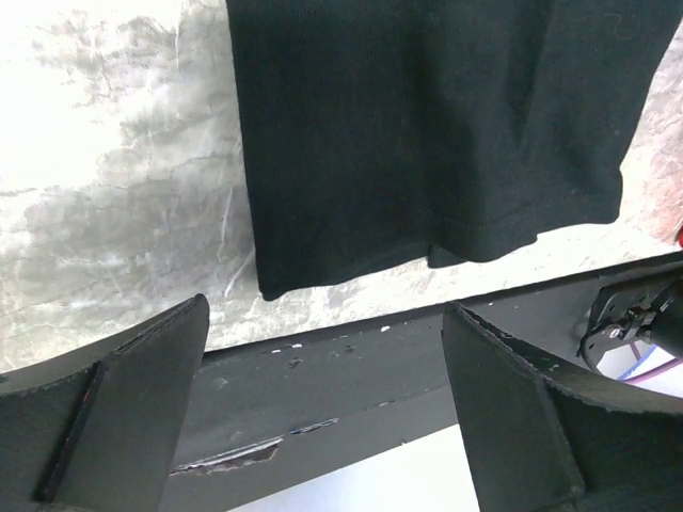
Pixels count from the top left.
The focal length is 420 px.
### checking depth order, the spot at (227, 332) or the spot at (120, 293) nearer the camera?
spot at (120, 293)

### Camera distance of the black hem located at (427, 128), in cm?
17.2

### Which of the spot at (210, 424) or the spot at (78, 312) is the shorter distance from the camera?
spot at (78, 312)

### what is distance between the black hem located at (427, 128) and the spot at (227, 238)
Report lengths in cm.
9.3

